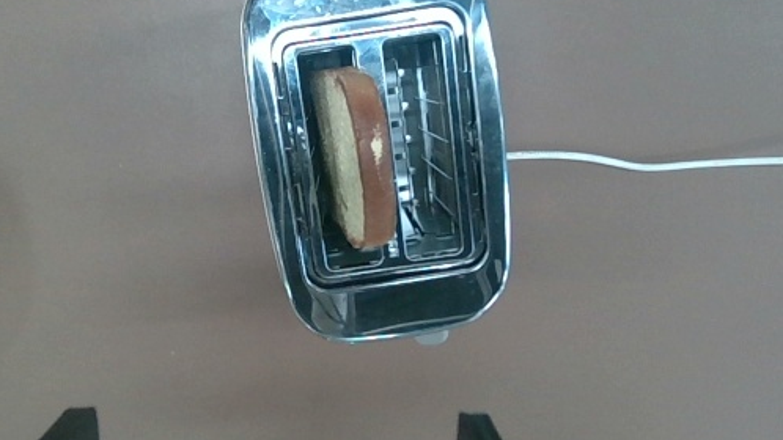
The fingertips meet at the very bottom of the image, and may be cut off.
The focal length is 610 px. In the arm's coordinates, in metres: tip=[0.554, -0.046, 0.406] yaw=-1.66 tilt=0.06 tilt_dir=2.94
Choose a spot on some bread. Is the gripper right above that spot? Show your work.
Bread: pixel (349, 112)
Where the gripper would land: (306, 234)
Error right in the image: about 0.026 m
Error up in the image: about 0.079 m
Image right, in the arm's axes = (cos(yaw), sin(yaw)) = (cos(-1.66), sin(-1.66)) = (-0.089, -0.996)
Image up, in the arm's axes = (-sin(yaw), cos(yaw)) = (0.996, -0.089)
Move = error right * image right + error up * image up = 0.026 * (-0.089, -0.996) + 0.079 * (0.996, -0.089) = (0.076, -0.033) m
New position = tip + move = (0.554, -0.046) + (0.076, -0.033) = (0.630, -0.079) m
Distance to move = sqrt(0.076^2 + (-0.033)^2) = 0.083 m
Lined up (within 0.02 m)? 0.083 >= 0.02, so no
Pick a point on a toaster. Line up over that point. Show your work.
Toaster: pixel (395, 10)
Where the gripper would land: (306, 234)
Error right in the image: about 0.055 m
Error up in the image: about 0.136 m
Image right, in the arm's axes = (cos(yaw), sin(yaw)) = (cos(-1.66), sin(-1.66)) = (-0.089, -0.996)
Image up, in the arm's axes = (-sin(yaw), cos(yaw)) = (0.996, -0.089)
Move = error right * image right + error up * image up = 0.055 * (-0.089, -0.996) + 0.136 * (0.996, -0.089) = (0.131, -0.067) m
New position = tip + move = (0.554, -0.046) + (0.131, -0.067) = (0.685, -0.113) m
Distance to move = sqrt(0.131^2 + (-0.067)^2) = 0.147 m
Lined up before moving (within 0.02 m)? 0.147 >= 0.02, so no
